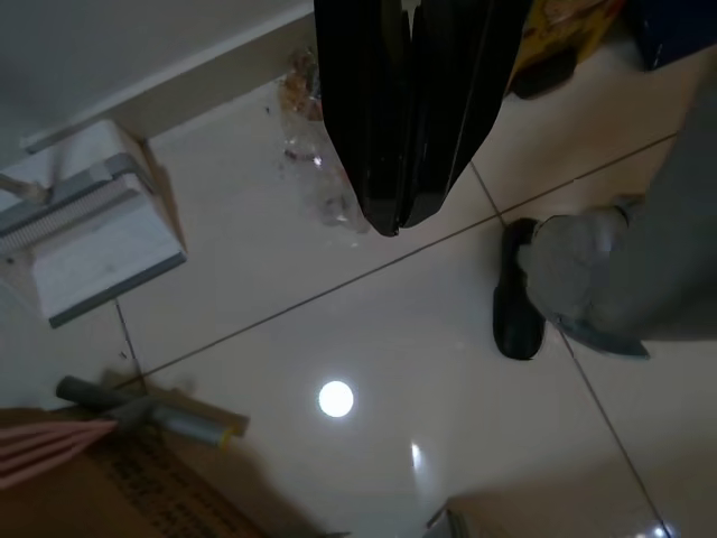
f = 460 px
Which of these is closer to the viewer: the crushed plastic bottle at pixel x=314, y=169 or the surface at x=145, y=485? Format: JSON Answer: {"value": "surface at x=145, y=485"}
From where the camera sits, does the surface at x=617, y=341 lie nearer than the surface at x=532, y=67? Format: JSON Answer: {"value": true}
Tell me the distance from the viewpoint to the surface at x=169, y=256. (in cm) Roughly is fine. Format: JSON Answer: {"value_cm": 66}
